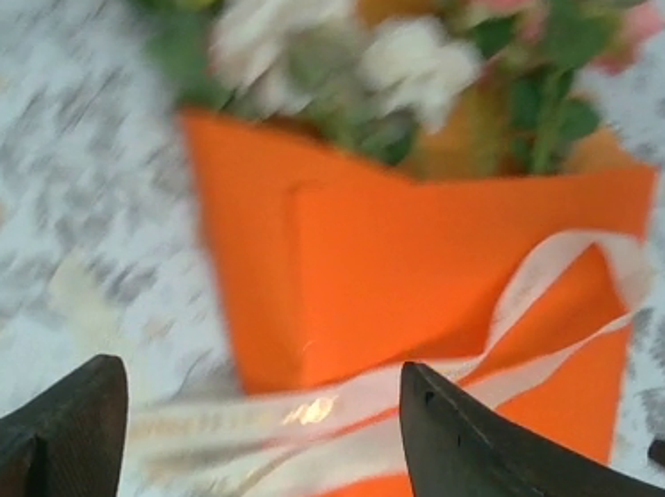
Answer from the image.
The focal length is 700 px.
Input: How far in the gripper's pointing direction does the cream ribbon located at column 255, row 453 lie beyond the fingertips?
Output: 8.8 cm.
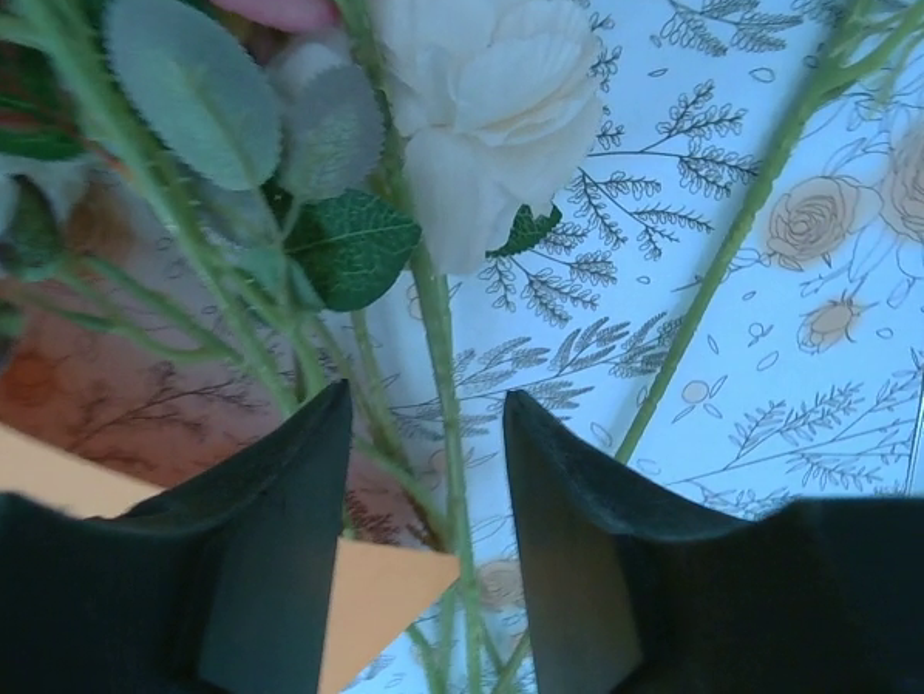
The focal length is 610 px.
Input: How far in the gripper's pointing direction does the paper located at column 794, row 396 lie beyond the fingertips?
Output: 3.6 cm.
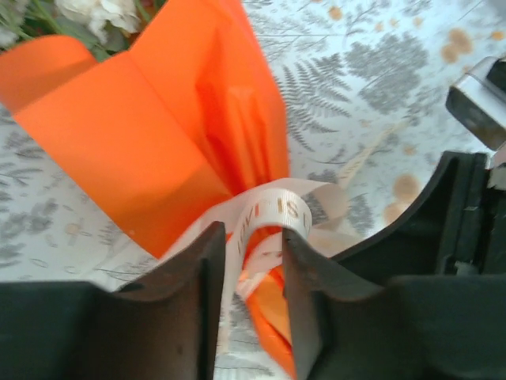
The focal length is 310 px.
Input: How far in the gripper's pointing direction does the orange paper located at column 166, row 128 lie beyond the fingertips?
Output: 6.5 cm.
